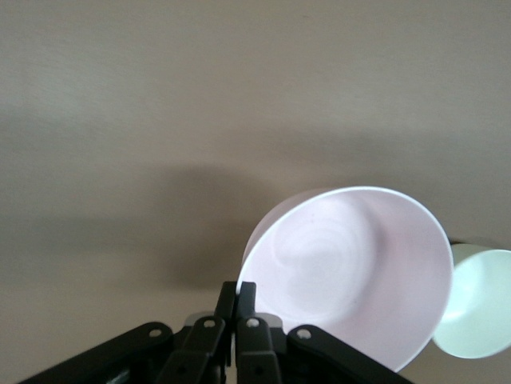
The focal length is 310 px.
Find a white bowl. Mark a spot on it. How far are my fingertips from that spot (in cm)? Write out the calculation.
Where the fingertips would meet: pixel (238, 312), depth ≈ 16.4 cm
White bowl: pixel (476, 299), depth ≈ 33.0 cm
Ahead = object depth - fingertip depth = 33.0 - 16.4 = 16.6 cm
Right of the fingertips ≈ 24.6 cm
Down from the fingertips ≈ 5.0 cm
Total distance = sqrt(ahead^2 + right^2 + down^2) = sqrt(16.6^2 + 24.6^2 + 5.0^2) = 30.1 cm
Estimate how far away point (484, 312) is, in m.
0.330
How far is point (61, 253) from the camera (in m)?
0.269
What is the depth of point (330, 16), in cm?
25.7
